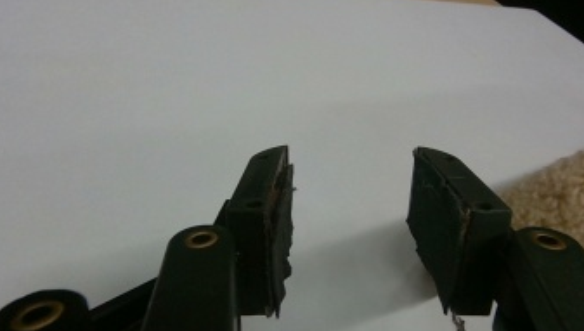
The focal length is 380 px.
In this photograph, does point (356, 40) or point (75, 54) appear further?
point (356, 40)

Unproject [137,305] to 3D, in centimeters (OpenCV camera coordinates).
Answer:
(-2.7, 2.5, 6.8)

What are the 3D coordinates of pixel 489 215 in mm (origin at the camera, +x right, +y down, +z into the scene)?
(38, 10, 69)

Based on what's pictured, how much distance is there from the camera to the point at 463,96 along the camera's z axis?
33.0 cm

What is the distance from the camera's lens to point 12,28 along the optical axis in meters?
0.244

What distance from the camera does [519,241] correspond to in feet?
0.216

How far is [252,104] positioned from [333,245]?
0.362 feet

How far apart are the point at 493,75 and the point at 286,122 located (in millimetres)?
258

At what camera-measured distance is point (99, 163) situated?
190 millimetres

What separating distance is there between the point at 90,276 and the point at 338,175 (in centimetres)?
13.4

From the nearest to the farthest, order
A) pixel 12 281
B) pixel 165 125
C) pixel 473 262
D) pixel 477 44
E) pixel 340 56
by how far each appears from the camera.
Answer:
pixel 473 262, pixel 12 281, pixel 165 125, pixel 340 56, pixel 477 44

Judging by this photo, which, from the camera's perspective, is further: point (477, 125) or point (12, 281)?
point (477, 125)

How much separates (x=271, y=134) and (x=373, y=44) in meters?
0.181

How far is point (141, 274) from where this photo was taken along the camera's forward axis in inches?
6.20

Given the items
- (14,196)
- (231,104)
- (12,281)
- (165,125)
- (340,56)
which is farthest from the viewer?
(340,56)

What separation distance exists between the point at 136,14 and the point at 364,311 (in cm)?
26.3

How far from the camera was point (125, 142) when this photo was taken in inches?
7.99

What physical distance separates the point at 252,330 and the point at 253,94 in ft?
0.509

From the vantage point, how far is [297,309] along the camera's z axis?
0.162 metres

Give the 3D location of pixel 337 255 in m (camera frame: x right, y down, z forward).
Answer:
(0.023, 0.045, 0.185)

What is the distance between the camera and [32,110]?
0.203 metres

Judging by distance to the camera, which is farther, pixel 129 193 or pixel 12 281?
pixel 129 193

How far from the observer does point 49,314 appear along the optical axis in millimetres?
58
